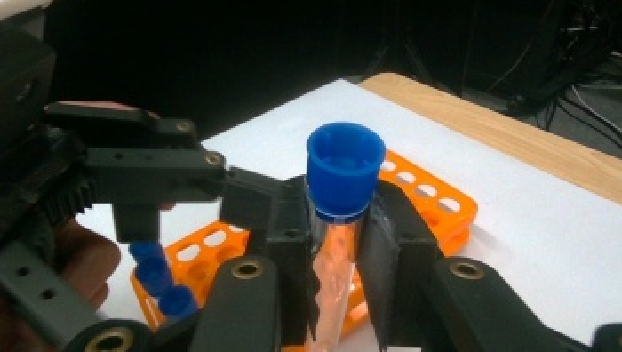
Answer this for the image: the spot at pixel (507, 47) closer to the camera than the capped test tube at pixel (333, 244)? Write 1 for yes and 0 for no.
0
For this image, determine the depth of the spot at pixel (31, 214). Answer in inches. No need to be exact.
Relative to the camera, the spot at pixel (31, 214) sits at a depth of 5 in.
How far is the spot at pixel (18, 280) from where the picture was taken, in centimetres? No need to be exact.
The spot at pixel (18, 280) is at a depth of 10 cm.
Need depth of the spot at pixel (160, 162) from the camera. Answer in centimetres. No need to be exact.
The range from the camera to the spot at pixel (160, 162) is 14 cm.
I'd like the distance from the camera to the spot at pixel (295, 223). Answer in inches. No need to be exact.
Seen from the camera, the spot at pixel (295, 223) lies at a depth of 3 in.
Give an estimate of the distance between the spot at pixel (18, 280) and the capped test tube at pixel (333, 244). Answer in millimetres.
A straight line from the spot at pixel (18, 280) to the capped test tube at pixel (333, 244) would be 83 mm long.
